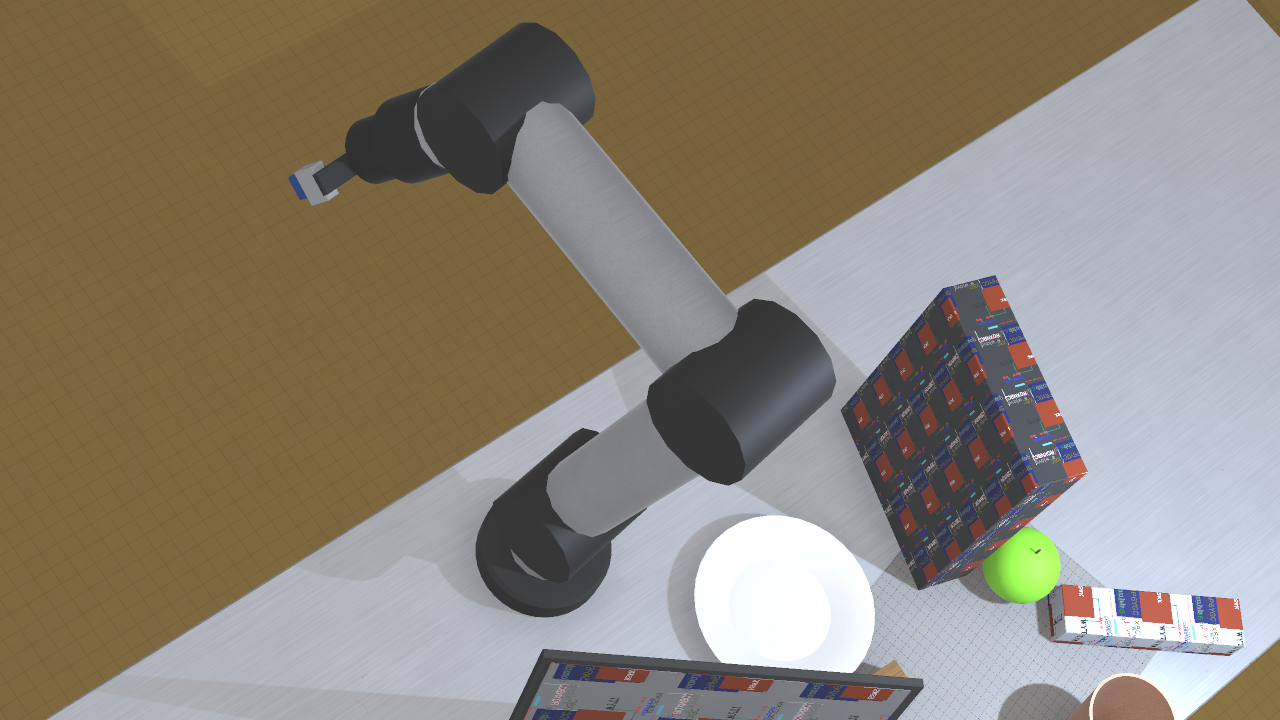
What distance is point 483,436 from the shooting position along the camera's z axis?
2832mm

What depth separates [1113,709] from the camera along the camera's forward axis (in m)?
2.05

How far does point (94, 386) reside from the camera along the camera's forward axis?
8.928ft

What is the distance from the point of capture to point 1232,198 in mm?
2414

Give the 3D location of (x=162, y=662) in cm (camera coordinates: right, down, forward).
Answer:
(-42.9, 27.2, 187.2)

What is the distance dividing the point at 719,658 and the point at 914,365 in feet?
1.10

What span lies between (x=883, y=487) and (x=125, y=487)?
42.08 inches

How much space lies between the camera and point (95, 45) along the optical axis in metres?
2.94

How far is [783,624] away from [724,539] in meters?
0.10

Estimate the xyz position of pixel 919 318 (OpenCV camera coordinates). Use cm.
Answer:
(26.4, -3.9, 196.6)

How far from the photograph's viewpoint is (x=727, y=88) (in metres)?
3.18

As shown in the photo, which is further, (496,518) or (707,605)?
(707,605)

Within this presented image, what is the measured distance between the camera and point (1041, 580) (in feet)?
6.77

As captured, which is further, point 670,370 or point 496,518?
point 496,518

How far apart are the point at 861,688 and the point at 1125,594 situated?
43.0 cm

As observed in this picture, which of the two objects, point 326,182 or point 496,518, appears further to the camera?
point 496,518

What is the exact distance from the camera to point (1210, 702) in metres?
2.94

